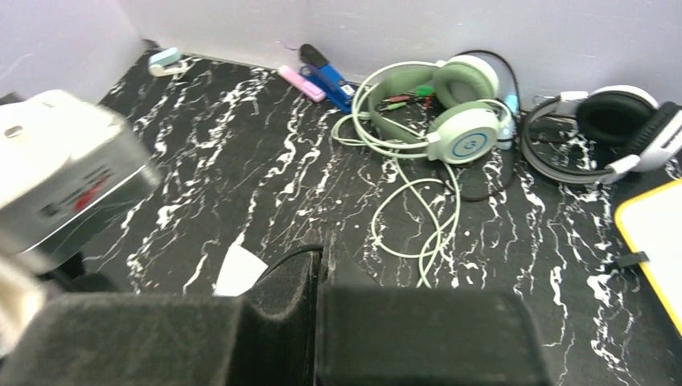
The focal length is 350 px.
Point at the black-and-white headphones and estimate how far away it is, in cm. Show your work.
Location: (623, 121)
Opposite edges: (597, 89), (605, 183)
Span in the image = √((605 − 597)² + (183 − 89)²) = 94 px
Real span ≈ 14.6 cm
Distance = focal length × real span / span in the image = 350 × 14.6 / 94 = 54.4 cm
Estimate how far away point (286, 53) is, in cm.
67.7
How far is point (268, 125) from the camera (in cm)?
61.1
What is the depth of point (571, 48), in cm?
52.3
